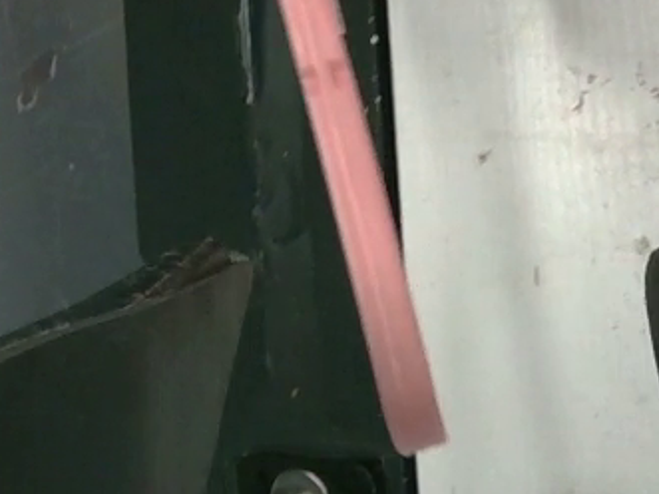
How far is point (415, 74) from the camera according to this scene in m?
0.341

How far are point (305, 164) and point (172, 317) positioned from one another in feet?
0.848

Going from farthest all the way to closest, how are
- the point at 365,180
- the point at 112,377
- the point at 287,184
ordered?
1. the point at 287,184
2. the point at 365,180
3. the point at 112,377

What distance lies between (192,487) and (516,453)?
230 millimetres

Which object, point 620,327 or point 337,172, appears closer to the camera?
point 337,172

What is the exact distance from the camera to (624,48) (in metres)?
0.295

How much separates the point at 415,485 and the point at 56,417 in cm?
30.0

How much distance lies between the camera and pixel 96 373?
97mm

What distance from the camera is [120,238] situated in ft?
1.417

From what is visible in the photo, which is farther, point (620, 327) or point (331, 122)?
point (620, 327)

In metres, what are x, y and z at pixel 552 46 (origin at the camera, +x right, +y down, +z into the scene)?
(0.083, -0.074, 0.310)

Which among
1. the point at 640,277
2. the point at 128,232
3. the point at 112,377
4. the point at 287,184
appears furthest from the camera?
the point at 128,232

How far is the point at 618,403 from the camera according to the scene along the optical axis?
313 millimetres

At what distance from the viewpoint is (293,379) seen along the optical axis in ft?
1.274

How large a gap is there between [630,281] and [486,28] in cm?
11.0

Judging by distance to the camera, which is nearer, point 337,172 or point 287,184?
point 337,172

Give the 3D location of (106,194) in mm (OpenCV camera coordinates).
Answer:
(-105, -26, 434)

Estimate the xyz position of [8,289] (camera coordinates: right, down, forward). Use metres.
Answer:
(-0.163, 0.020, 0.478)

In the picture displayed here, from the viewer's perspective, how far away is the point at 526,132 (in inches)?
12.57

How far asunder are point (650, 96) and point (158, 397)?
235 millimetres

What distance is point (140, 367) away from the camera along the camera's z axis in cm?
10.8

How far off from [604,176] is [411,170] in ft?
0.260

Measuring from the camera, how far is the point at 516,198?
324mm
